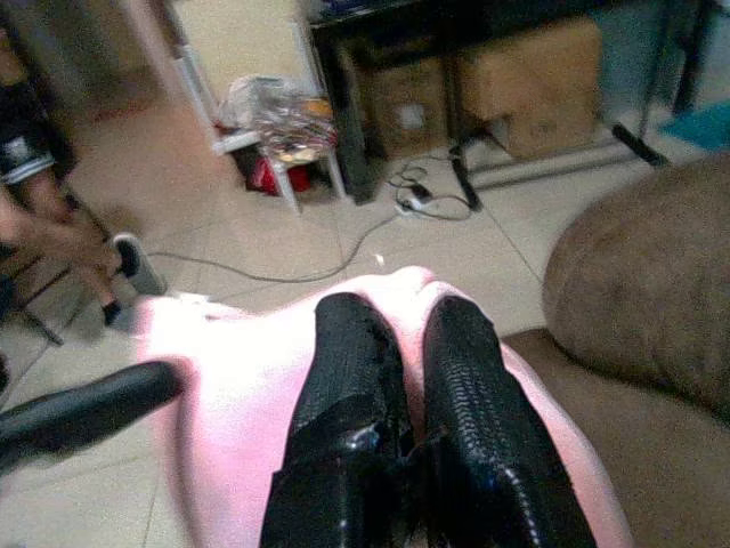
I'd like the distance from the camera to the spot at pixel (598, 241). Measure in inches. I'd estimate 22.5 inches.
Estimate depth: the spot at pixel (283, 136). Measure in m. It's roughly 1.679 meters from the lens.
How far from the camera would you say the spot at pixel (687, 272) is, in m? Estimated at 0.514 meters.
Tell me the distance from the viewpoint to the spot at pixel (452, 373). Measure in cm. Close to 6.7 centimeters.
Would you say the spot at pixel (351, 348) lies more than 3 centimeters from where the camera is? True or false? true
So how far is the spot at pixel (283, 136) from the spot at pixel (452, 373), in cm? Roughly 171.4 centimeters.
